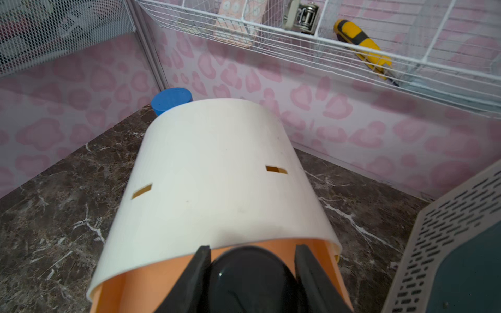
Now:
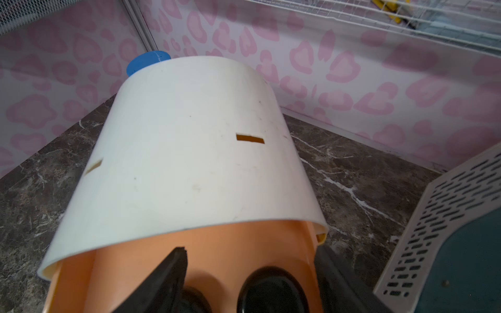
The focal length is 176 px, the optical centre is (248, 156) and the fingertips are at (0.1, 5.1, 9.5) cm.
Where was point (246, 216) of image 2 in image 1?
[284, 234]
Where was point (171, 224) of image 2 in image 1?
[222, 241]
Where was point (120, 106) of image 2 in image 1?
[158, 138]
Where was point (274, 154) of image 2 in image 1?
[296, 182]
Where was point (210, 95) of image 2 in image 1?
[238, 131]
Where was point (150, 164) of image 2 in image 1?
[195, 189]
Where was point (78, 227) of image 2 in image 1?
[128, 245]
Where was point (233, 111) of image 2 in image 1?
[260, 147]
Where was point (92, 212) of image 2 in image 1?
[146, 230]
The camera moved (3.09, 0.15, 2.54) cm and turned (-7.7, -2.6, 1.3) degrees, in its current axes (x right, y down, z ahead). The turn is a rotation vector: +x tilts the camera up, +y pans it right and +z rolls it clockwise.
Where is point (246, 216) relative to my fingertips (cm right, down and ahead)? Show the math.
Match in image 1: (284, 234)
Lens distortion: small
Without the rotation = (284, 234) rotated by (7.7, 2.6, -1.3) degrees = (292, 207)
Shift in x = 292 − 246 = 46 px
Pixels from centre = 292 − 248 = 44 px
Depth = (focal length × move right − pixels from centre × move ahead) / shift = (176 × 3.09 − 44 × 2.54) / 46 = (543.84 − 111.76) / 46 = 432.08 / 46 = 9.4 cm
Right of the camera ≈ -0.1 cm
Down from the camera ≈ 3.0 cm
From the fingertips = (right, down, depth) − fingertips = (-0.1, 3.0, 9.4) − (0.1, 5.1, 9.5) = (-0.2, -2.1, -0.1) cm
Between the fingers? no
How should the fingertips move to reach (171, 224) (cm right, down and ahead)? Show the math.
Match in image 1: (222, 241)
Lens distortion: small
Without the rotation = (222, 241) rotated by (7.7, 2.6, -1.3) degrees = (233, 214)
Shift in x = 233 − 171 = 62 px
Pixels from centre = 233 − 248 = -15 px
Depth = (focal length × move right − pixels from centre × move ahead) / shift = (176 × 3.09 − (-15) × 2.54) / 62 = (543.84 − (-38.1)) / 62 = 581.94 / 62 = 9.4 cm
Right of the camera ≈ -4.1 cm
Down from the camera ≈ 3.4 cm
From the fingertips = (right, down, depth) − fingertips = (-4.1, 3.4, 9.4) − (0.1, 5.1, 9.5) = (-4.2, -1.7, -0.1) cm
Between the fingers? maybe
